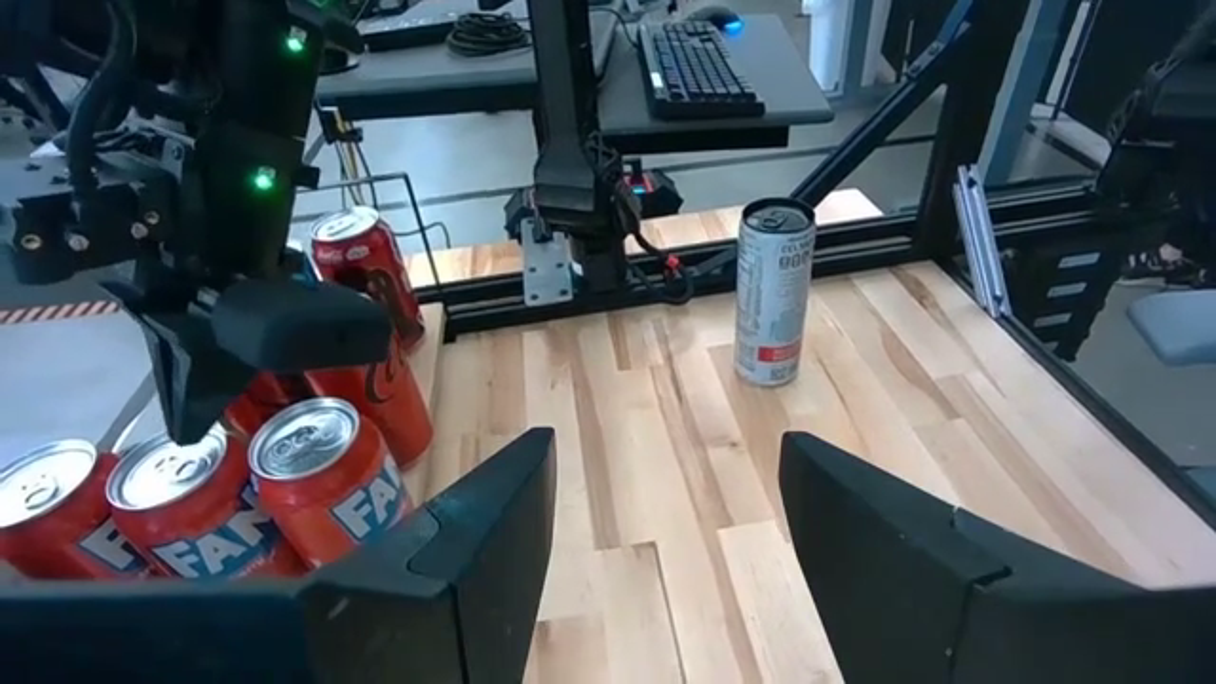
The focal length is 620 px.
**Question:** So how long's the can at column 779, row 219? No need to be exact.
**Answer:** Measured end to end, the can at column 779, row 219 is approximately 6 in.

**Question:** The can at column 779, row 219 — how wide is it in reality? No need to be exact.
**Answer:** The real width of the can at column 779, row 219 is roughly 2 in.

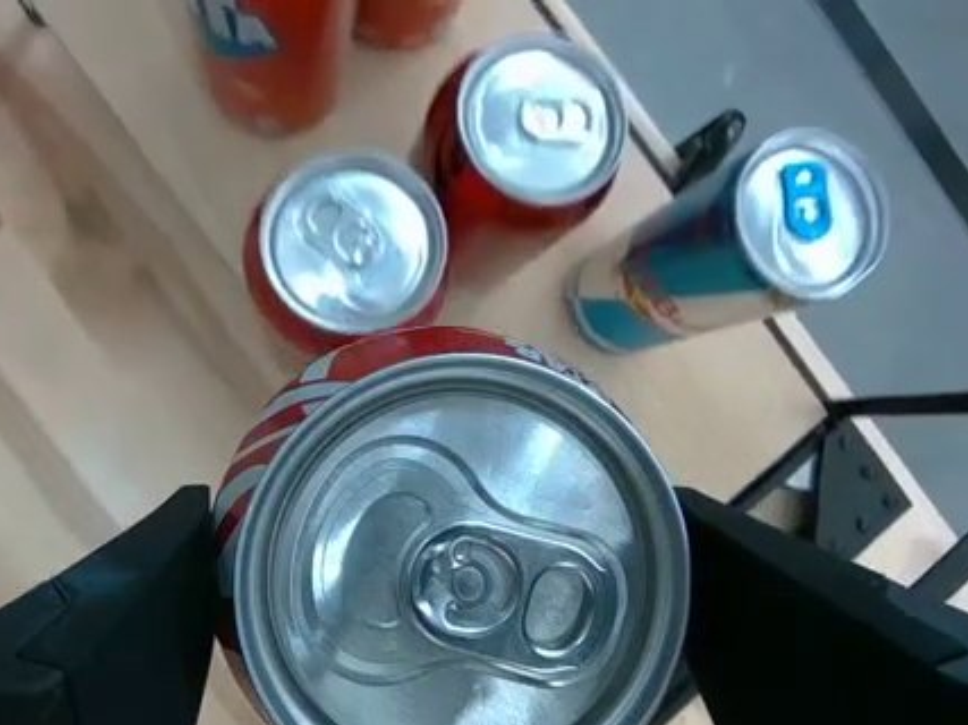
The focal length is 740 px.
**Question:** The Red Bull can at column 762, row 245 — how wide is it in reality? No need to be exact.
**Answer:** The real width of the Red Bull can at column 762, row 245 is roughly 2 in.

